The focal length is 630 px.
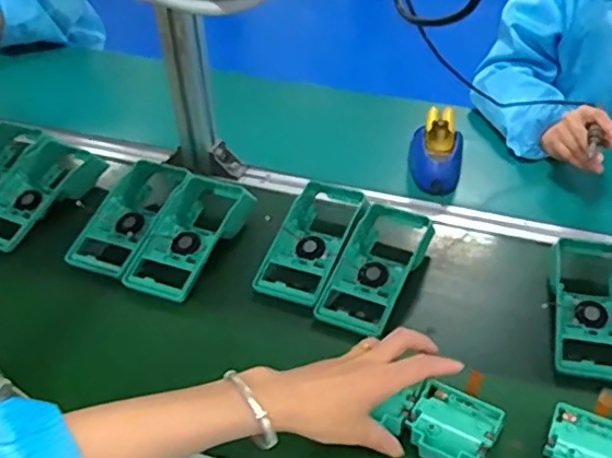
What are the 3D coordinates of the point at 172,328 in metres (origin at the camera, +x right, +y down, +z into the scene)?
(-0.146, 0.112, 0.721)

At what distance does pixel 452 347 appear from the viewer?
0.681 meters

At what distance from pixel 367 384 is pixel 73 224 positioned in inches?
18.52

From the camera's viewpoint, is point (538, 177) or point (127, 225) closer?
point (127, 225)

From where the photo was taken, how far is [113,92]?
1.242 meters

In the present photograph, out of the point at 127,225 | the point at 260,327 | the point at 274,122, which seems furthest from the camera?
the point at 274,122

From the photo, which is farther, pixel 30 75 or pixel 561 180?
pixel 30 75

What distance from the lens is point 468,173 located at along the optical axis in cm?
99.0

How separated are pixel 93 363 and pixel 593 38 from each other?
2.897 feet

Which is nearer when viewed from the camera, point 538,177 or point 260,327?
point 260,327

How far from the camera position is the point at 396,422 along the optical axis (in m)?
0.547

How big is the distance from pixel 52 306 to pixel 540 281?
0.585m

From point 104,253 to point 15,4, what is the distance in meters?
0.697

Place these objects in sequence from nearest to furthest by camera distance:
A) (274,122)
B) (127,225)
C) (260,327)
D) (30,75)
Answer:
1. (260,327)
2. (127,225)
3. (30,75)
4. (274,122)

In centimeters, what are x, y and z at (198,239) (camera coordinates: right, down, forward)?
(-12.7, 1.5, 78.8)

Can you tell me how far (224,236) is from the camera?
2.625 feet

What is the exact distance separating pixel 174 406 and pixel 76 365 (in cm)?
34.6

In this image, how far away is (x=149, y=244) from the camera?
78.1 centimetres

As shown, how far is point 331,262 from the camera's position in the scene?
28.95 inches

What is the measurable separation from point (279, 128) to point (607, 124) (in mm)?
1074

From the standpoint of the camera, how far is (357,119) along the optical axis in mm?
1802

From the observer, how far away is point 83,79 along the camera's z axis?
1270mm

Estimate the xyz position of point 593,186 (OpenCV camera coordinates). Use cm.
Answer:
(42.2, -6.3, 89.6)
